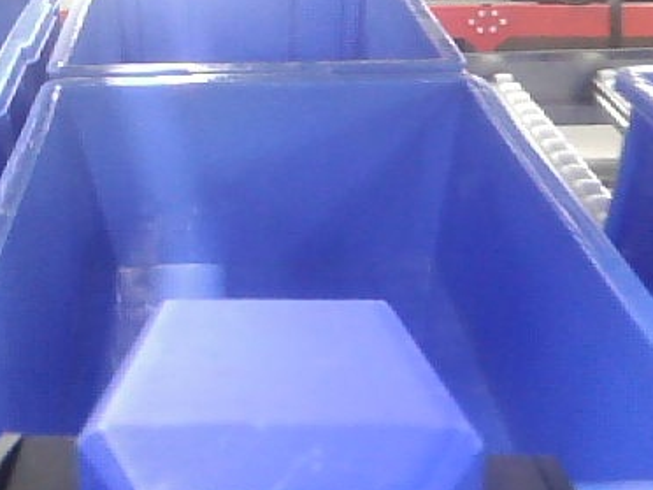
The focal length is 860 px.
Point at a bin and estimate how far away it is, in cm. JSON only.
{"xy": [197, 6], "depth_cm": 107.8}
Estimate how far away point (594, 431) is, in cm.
46.2
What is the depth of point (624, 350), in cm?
43.2
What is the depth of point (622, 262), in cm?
46.5
